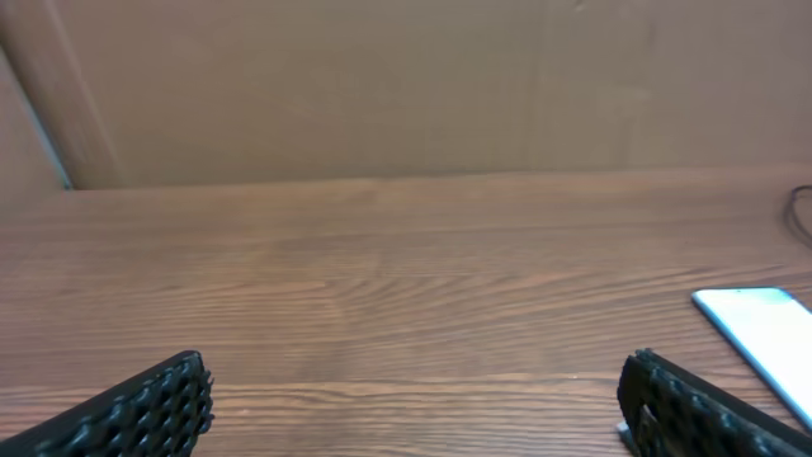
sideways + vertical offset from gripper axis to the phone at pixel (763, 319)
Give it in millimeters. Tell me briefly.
It's 279mm to the right and 132mm down.

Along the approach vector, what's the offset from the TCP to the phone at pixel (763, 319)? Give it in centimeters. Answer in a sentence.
The phone at pixel (763, 319) lies ahead of the gripper tips, along the gripper axis, by 18.6cm.

